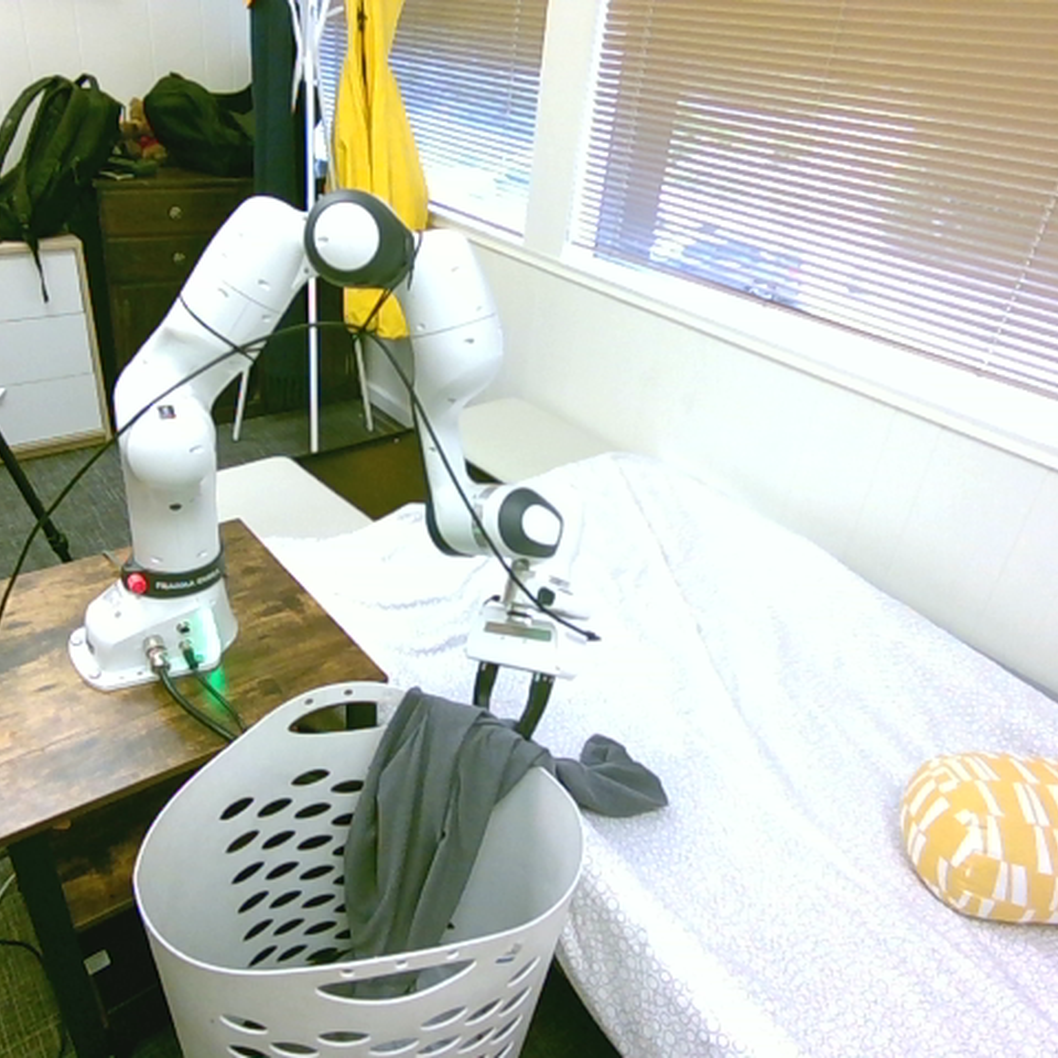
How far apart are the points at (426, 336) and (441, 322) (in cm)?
2.6
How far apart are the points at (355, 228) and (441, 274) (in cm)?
11.7
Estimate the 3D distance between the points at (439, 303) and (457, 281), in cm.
3.2
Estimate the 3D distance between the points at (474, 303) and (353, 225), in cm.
16.5
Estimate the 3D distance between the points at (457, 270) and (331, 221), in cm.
15.3
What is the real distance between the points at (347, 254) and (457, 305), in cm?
14.0
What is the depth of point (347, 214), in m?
0.91
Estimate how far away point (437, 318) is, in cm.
99.4
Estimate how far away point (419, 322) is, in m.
1.01
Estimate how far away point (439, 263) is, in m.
0.98
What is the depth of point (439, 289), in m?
0.98
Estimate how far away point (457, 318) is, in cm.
99.3
